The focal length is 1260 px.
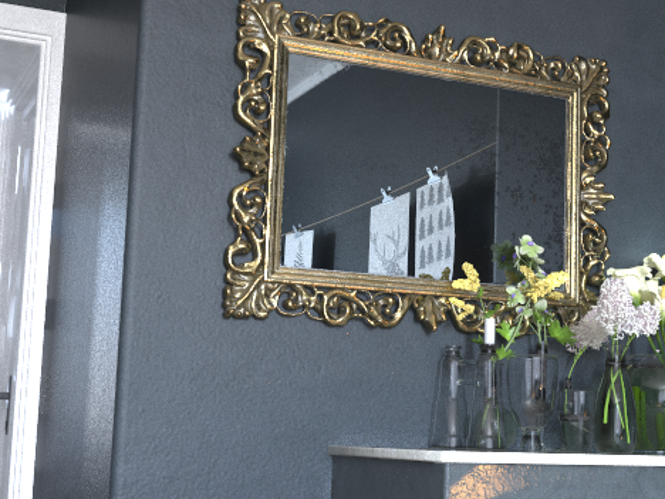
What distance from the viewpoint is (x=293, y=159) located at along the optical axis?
303cm

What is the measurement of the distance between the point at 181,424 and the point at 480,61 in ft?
3.90

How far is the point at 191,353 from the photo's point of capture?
290cm

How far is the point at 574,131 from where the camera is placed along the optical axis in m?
3.32

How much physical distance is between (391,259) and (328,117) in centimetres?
38

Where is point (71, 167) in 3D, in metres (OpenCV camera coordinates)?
(-0.74, -0.24, 3.67)

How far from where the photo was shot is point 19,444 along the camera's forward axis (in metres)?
3.83

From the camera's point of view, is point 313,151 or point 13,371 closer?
point 313,151

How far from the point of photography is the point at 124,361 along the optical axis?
285cm

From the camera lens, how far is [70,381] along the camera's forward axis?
11.1 ft

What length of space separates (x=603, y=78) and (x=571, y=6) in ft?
0.71

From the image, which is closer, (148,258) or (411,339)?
(148,258)

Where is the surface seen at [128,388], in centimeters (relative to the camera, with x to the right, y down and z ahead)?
(-45, 31, 284)

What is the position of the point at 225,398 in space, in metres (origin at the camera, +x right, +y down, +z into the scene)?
(-0.24, 0.34, 2.92)

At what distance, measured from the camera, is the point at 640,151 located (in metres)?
3.43

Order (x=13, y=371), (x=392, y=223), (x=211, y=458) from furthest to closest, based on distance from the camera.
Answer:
(x=13, y=371), (x=392, y=223), (x=211, y=458)

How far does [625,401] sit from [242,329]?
92 centimetres

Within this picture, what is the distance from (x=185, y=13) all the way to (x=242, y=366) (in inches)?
33.0

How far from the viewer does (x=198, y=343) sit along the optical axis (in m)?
2.91

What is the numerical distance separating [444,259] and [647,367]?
1.86 feet

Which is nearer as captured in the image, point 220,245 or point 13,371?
point 220,245

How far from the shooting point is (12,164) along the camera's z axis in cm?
484

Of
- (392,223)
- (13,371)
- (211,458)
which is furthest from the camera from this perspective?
(13,371)
